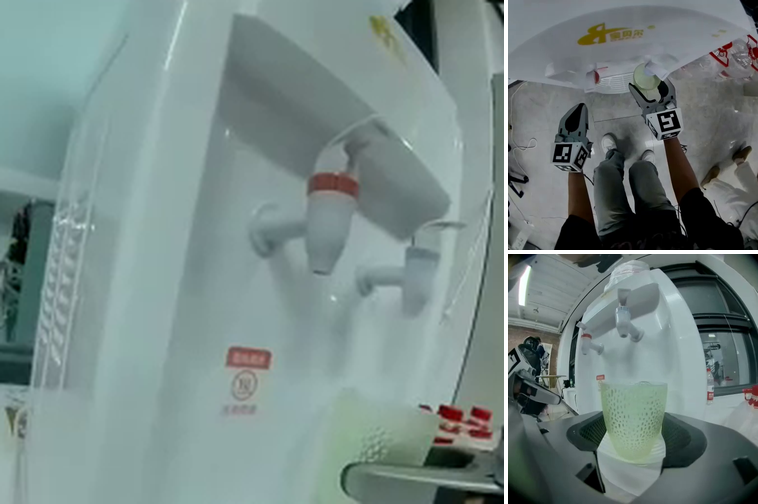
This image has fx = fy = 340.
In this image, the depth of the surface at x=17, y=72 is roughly 63.3 centimeters.
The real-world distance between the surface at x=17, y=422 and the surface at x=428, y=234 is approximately 48.3 centimeters.
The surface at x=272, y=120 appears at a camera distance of 21.2 centimeters.
